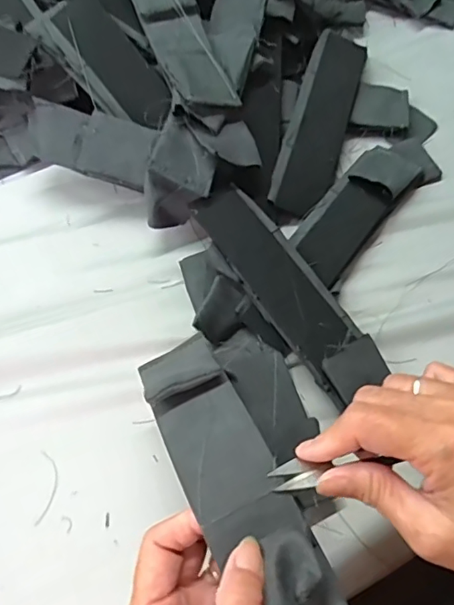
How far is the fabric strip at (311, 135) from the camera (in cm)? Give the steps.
Endpoints: (343, 36), (290, 215)
Real size ≈ 15.5 cm
Size in the image = sqrt((343 - 290)^2 + (215 - 36)^2) = 187 px
Focal length ≈ 530 px
Depth = focal length * real size / size in the image = 530 * 15.5 / 187 = 43.9 cm
